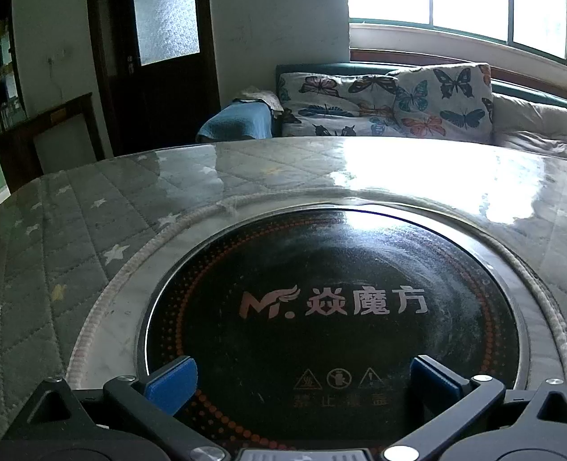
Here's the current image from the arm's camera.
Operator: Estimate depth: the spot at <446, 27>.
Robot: 2.08 m.
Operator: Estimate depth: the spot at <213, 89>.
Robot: 1.89 m.
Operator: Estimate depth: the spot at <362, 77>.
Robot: 1.57 m.
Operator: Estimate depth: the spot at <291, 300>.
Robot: 0.20 m.
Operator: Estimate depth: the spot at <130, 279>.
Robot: 0.23 m.
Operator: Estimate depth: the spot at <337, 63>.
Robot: 1.76 m.
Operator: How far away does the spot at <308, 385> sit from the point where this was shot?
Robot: 0.15 m.
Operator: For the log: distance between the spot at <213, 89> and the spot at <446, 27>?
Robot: 1.88 m.
